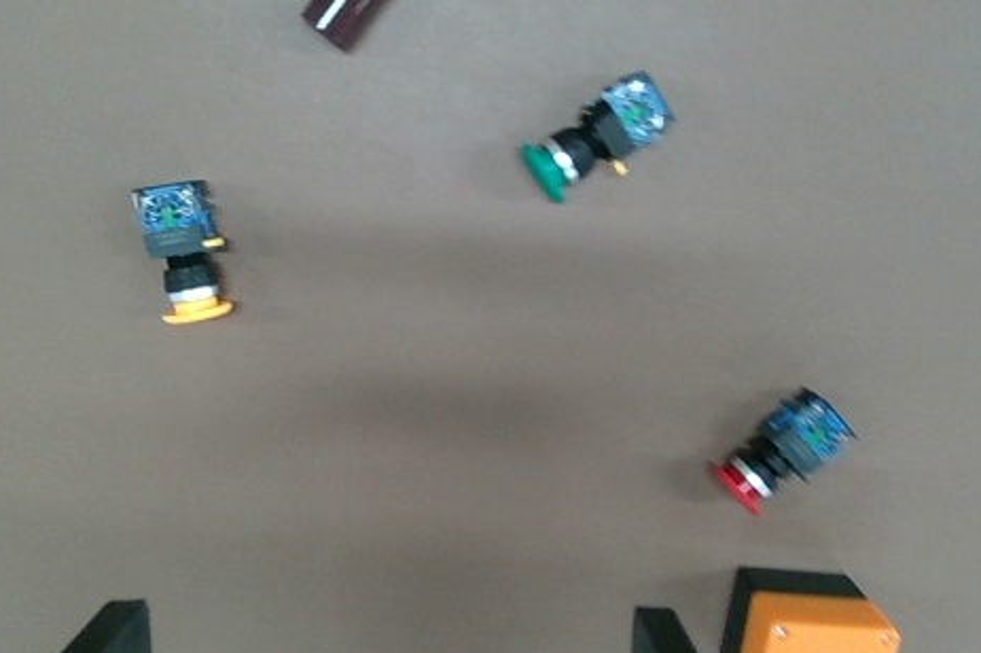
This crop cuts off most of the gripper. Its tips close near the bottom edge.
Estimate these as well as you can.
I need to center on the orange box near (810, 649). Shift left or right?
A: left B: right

B: right

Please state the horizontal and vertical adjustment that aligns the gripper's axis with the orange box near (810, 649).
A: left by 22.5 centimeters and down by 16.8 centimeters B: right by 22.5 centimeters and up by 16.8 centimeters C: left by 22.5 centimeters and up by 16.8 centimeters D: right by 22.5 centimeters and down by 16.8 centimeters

D: right by 22.5 centimeters and down by 16.8 centimeters

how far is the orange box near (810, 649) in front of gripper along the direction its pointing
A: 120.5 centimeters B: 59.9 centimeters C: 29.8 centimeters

C: 29.8 centimeters

